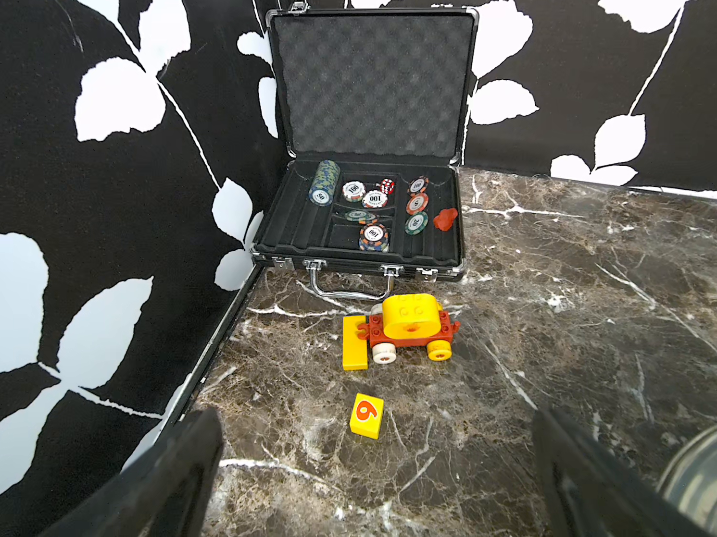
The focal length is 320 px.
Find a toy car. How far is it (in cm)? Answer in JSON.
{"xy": [409, 322], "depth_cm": 33.9}
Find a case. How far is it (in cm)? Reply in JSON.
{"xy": [374, 69], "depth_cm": 48.9}
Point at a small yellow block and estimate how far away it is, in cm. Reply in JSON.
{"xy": [368, 406], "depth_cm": 32.1}
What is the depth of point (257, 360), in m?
0.385
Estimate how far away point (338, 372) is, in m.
0.372
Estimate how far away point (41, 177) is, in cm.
23.5
